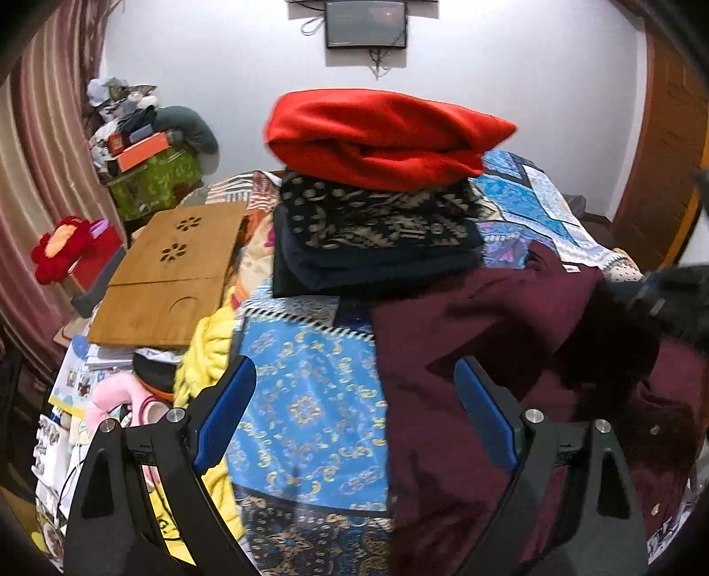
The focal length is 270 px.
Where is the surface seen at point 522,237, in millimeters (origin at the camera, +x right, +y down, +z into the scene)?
(295, -85, 411)

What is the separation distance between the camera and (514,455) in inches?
2.20

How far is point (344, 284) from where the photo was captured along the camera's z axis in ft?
1.110

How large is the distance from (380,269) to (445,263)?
8.0 centimetres

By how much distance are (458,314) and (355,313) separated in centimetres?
12.8

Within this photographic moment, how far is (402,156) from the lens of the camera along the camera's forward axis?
8.10 inches

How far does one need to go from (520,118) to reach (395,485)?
1.821 metres

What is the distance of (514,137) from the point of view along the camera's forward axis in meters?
1.288

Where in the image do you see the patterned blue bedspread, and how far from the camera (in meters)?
(309, 399), 0.256 meters

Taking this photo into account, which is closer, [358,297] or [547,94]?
[358,297]

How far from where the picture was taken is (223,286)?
509 mm

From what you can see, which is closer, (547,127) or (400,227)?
(400,227)

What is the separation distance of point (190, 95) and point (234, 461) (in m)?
1.715

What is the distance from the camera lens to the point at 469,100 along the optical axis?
1.163 m

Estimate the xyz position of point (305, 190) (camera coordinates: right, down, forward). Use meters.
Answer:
(-0.046, -0.087, 0.236)

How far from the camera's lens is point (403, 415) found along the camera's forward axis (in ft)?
0.766

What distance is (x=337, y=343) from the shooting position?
31.2 cm

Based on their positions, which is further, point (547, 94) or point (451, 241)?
point (547, 94)
